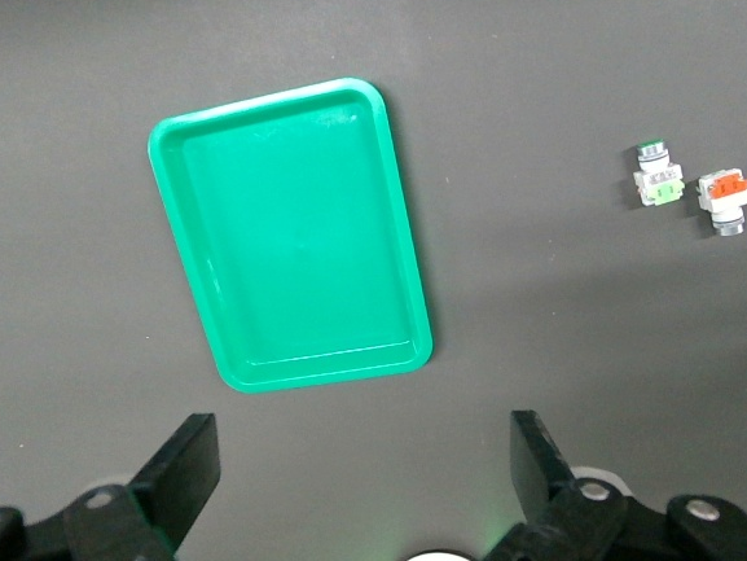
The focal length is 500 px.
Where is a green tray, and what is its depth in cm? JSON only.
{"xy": [280, 185], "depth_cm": 56.3}
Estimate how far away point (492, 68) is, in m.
0.511
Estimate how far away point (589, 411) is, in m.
0.606
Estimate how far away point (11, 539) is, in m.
0.096
